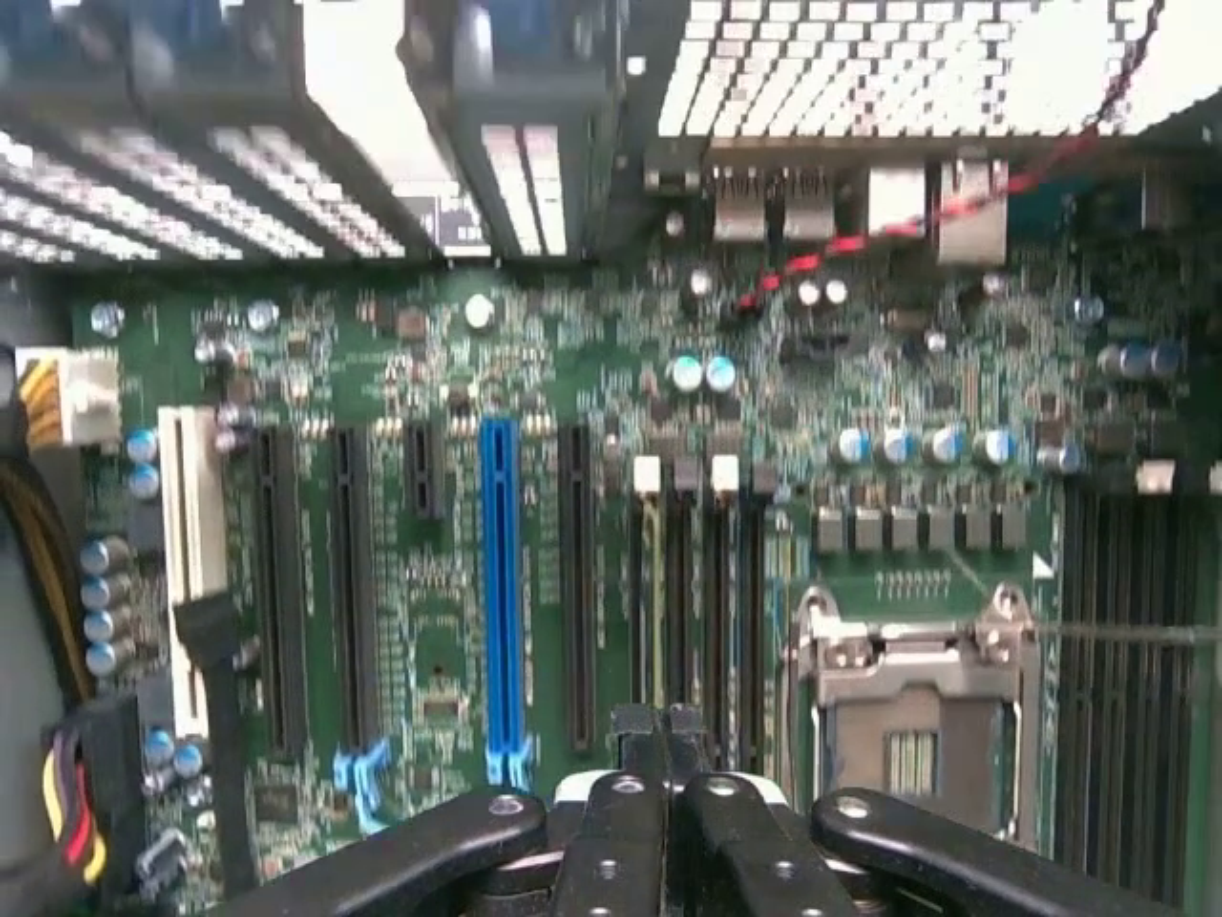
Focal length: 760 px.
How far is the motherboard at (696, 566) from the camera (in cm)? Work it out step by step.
Real size: about 27.7 cm
Opposite edges: (83, 597), (1078, 547)
Size in pixels = sqrt((1078 - 83)^2 + (597 - 547)^2) = 996 px
Depth = focal length * real size / size in pixels = 760 * 27.7 / 996 = 21.1 cm
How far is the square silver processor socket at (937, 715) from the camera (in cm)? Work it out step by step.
Real size: about 6.6 cm
Opposite edges: (811, 717), (1034, 715)
Size in pixels = sqrt((1034 - 811)^2 + (717 - 715)^2) = 223 px
Depth = focal length * real size / size in pixels = 760 * 6.6 / 223 = 22.5 cm
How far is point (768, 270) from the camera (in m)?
0.206
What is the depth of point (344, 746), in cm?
20.8
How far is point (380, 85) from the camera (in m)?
0.101
